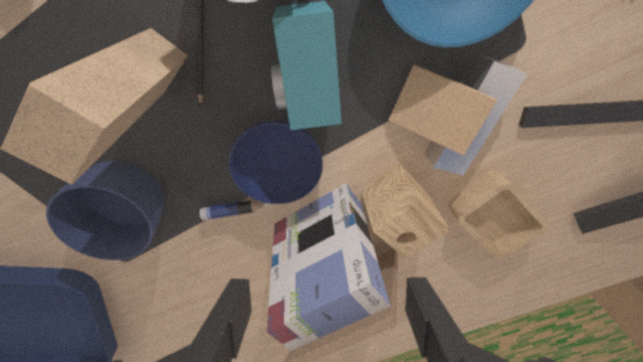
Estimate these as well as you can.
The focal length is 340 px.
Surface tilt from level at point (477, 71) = 90°
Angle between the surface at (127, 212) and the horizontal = 0°
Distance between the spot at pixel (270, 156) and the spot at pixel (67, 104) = 23.5 cm
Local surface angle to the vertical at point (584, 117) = 90°
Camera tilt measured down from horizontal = 57°
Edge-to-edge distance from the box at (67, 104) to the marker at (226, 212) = 15.1 cm
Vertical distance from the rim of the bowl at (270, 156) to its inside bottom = 3.4 cm
